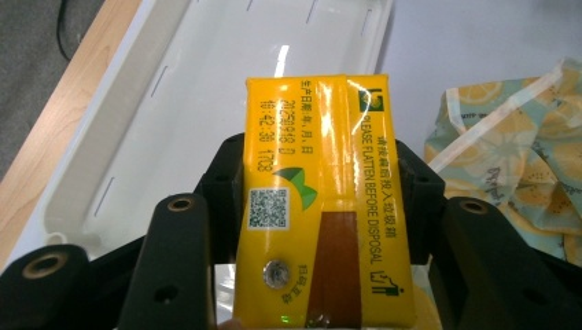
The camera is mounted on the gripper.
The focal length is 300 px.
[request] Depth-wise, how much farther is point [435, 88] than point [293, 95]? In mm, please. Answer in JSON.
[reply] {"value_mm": 170}
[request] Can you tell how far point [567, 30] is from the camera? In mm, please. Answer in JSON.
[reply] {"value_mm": 280}
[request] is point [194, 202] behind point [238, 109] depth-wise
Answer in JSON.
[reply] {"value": false}
